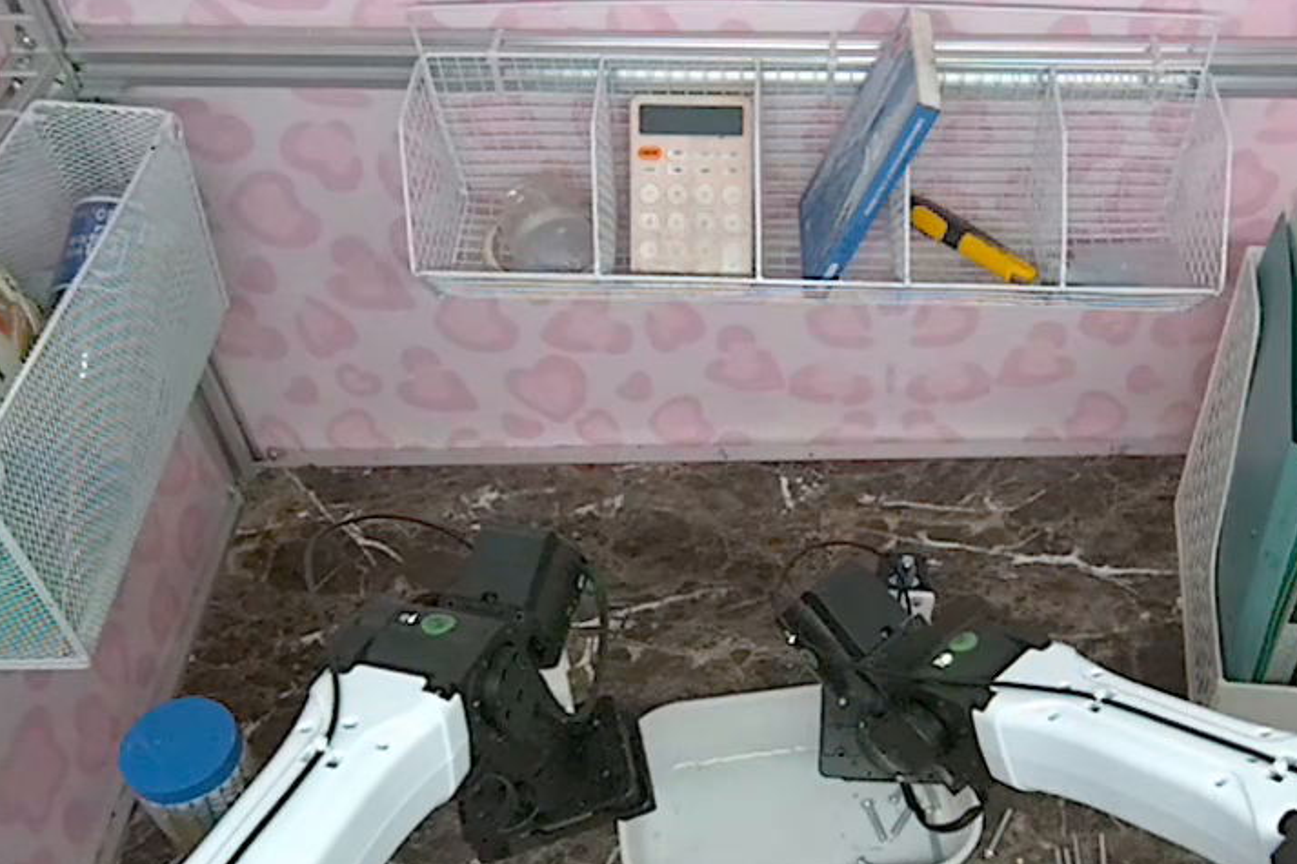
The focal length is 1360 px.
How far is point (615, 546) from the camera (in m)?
1.18
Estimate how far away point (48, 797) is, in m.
1.00
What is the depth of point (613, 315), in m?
1.17
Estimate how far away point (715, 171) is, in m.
0.97
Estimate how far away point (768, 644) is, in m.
1.10
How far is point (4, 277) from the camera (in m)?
0.83
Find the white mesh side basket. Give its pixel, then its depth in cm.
(8, 552), 74.5 cm
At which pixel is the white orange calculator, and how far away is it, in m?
(690, 157), 0.967 m
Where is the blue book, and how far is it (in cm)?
(864, 186), 91.2 cm
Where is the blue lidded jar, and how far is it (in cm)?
(168, 744), 80.7 cm
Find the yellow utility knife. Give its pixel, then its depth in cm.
(937, 221), 100.1 cm
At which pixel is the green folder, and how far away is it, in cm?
(1285, 472), 81.6 cm
